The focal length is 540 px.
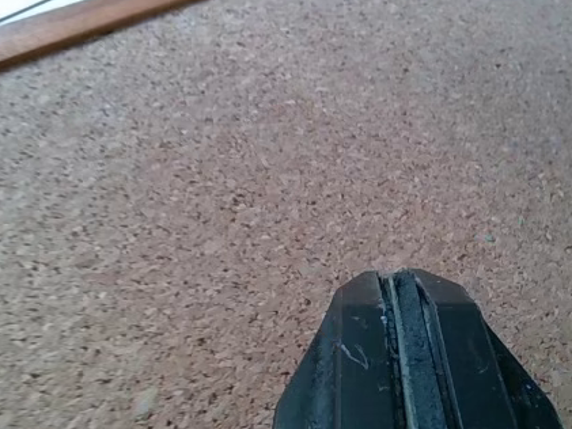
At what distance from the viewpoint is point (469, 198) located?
0.480 ft

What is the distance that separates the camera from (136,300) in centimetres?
11.7

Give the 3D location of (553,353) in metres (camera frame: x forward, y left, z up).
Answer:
(0.113, -0.060, -0.031)

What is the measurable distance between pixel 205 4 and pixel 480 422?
0.616ft

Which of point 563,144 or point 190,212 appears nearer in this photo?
point 190,212

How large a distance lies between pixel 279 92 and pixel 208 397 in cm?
10.2

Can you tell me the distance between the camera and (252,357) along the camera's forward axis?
0.358 ft

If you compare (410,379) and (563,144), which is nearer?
(410,379)

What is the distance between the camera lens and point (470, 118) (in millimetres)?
172

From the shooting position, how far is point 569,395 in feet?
0.348

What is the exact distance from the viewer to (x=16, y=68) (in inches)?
6.72

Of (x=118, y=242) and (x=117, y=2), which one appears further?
(x=117, y=2)

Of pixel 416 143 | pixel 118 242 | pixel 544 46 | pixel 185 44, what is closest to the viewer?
pixel 118 242

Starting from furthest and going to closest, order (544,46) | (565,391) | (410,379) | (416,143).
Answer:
(544,46) > (416,143) > (565,391) > (410,379)

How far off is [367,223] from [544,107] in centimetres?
9.0

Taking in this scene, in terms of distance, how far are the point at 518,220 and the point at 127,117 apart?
11.3cm

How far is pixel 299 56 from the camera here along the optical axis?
7.42 inches

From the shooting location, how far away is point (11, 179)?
0.139 meters

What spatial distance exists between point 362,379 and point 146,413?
5.2 centimetres

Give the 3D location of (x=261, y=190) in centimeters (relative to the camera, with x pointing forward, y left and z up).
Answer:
(14.2, 0.6, 0.6)

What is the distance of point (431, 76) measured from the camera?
187 millimetres

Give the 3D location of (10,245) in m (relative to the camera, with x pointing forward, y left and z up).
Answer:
(0.125, 0.061, -0.007)

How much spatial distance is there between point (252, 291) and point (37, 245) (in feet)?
0.161
